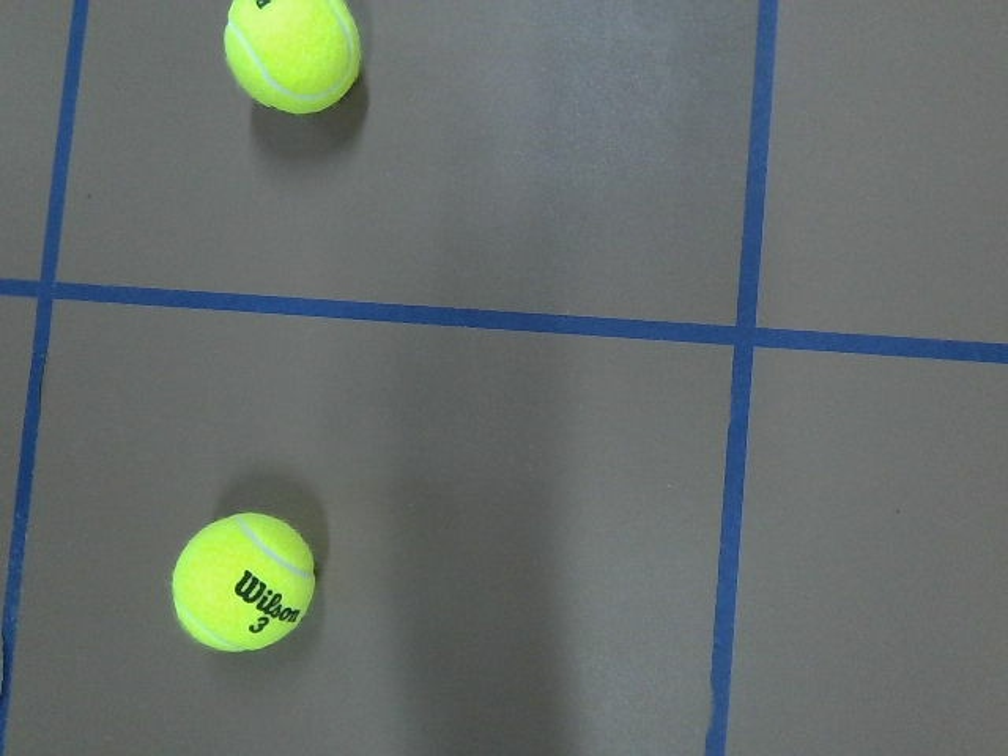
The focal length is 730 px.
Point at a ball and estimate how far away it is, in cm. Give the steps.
Position in the image: (243, 578)
Endpoints: (172, 589), (314, 574)
Size in the image = sqrt((314 - 172)^2 + (589 - 574)^2) = 143 px
Physical size: about 6.7 cm
Distance from the camera = focal length * physical size / size in the image = 730 * 6.7 / 143 = 34.2 cm
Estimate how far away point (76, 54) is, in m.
0.438
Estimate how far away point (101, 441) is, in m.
0.424
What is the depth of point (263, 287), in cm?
41.7
